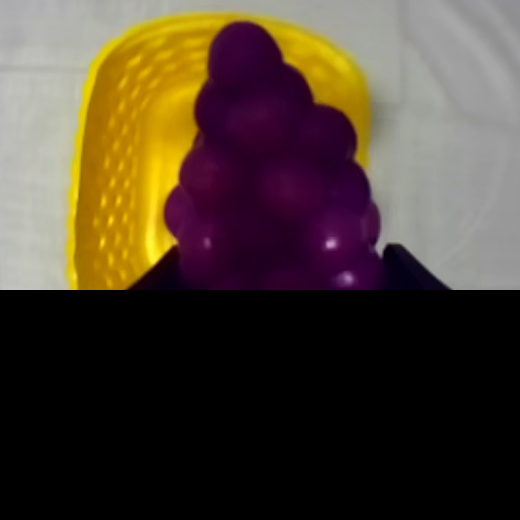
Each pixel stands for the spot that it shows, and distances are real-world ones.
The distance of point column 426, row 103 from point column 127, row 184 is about 0.26 m.
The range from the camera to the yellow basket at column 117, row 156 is 0.27 m.
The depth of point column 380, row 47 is 0.36 m.
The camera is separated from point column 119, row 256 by 0.27 m.
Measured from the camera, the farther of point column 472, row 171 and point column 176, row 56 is point column 472, row 171.
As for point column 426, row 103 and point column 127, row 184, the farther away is point column 426, row 103.
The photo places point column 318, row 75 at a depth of 0.27 m.
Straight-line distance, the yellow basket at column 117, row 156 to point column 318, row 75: 0.15 m.
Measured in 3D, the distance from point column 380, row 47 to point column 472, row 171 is 0.14 m.
